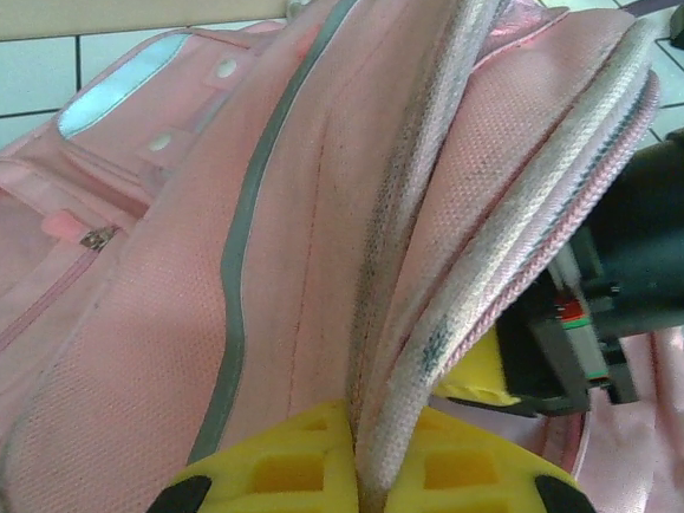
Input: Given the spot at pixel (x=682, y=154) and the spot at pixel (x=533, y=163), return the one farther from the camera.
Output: spot at pixel (x=682, y=154)
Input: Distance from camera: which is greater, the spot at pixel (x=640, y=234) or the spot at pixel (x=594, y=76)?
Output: spot at pixel (x=640, y=234)
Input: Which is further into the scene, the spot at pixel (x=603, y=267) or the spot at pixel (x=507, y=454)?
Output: spot at pixel (x=603, y=267)
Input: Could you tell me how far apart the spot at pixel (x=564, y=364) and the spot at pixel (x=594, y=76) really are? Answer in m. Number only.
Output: 0.100
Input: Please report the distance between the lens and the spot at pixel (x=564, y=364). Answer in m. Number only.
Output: 0.143
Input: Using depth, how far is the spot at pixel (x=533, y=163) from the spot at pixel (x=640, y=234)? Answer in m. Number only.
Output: 0.078
